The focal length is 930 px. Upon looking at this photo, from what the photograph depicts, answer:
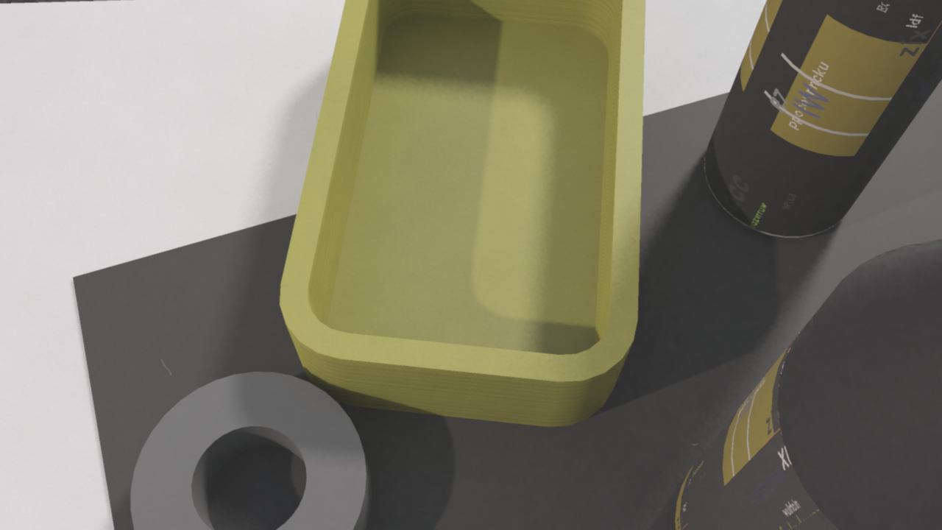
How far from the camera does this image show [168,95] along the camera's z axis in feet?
1.14

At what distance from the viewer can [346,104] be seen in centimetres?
29.8

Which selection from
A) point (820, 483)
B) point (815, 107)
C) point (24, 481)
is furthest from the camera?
point (24, 481)

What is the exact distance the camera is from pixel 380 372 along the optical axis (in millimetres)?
262

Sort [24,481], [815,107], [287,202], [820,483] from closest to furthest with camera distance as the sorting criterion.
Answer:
[820,483] → [815,107] → [24,481] → [287,202]

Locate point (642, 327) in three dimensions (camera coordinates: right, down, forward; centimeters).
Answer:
(5.6, 2.0, 30.5)

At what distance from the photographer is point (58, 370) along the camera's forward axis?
0.975ft

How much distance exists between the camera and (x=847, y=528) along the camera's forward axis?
0.16 metres

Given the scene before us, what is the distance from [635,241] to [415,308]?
0.248 feet

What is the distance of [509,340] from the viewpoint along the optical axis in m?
0.30

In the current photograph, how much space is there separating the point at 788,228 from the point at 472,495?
5.39 inches

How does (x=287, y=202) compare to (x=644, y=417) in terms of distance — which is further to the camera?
(x=287, y=202)

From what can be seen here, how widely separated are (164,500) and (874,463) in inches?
7.40

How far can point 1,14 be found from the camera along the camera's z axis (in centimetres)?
36.6

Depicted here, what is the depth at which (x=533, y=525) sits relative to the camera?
10.82 inches

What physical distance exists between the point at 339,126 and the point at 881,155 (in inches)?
6.52

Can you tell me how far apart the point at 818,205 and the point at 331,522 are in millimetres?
179

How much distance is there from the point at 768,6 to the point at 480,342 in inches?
5.18

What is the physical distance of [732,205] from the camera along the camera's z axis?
0.32 m

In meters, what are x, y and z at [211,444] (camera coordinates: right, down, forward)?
(-0.074, 0.051, 0.266)

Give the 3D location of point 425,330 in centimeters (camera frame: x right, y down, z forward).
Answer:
(-1.5, 2.1, 30.0)

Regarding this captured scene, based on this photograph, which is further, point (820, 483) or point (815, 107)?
point (815, 107)

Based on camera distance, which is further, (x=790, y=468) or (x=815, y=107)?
(x=815, y=107)
